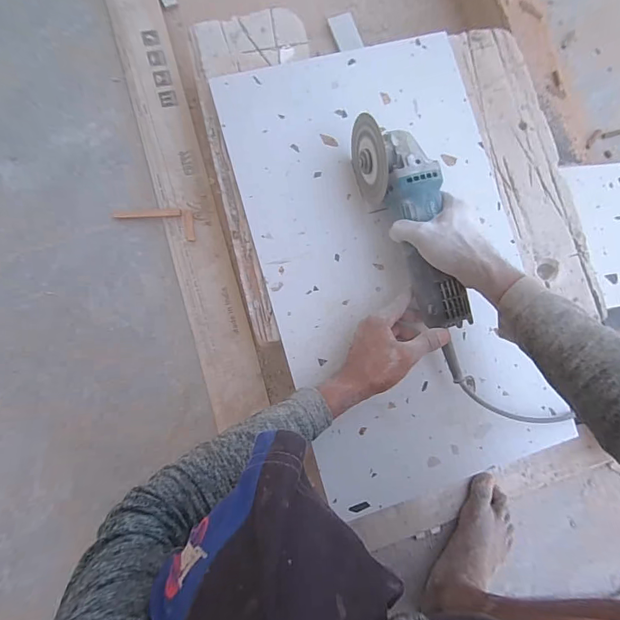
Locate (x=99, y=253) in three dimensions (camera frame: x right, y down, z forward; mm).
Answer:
(-325, -88, 565)

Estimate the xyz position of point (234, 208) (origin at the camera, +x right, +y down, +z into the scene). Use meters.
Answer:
(-0.101, -0.137, 0.486)

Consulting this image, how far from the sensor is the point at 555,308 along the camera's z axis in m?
0.336

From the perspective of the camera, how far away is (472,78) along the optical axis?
1.718ft

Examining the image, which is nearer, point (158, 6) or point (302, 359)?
point (302, 359)

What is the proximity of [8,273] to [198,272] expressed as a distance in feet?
0.911

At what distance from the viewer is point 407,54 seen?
506 millimetres

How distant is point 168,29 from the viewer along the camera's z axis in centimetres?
57.6

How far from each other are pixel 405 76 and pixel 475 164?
15.8 cm

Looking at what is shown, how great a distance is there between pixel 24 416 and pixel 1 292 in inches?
7.29

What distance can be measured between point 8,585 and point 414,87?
0.905 metres

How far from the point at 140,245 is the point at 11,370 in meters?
0.256

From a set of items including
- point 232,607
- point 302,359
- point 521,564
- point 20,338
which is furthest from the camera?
point 521,564

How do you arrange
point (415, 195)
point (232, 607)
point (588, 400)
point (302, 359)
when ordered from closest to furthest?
point (232, 607), point (588, 400), point (415, 195), point (302, 359)

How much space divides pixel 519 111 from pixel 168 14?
0.572 m

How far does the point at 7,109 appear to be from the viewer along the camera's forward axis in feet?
1.785

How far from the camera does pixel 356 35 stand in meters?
0.607

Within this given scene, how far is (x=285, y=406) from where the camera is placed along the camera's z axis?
0.393 metres

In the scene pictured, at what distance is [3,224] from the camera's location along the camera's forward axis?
0.552m

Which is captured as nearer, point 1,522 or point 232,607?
point 232,607

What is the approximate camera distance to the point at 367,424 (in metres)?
0.475

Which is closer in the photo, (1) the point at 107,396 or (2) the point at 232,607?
(2) the point at 232,607

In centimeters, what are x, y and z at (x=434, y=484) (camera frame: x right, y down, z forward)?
(16.1, 22.5, 48.2)
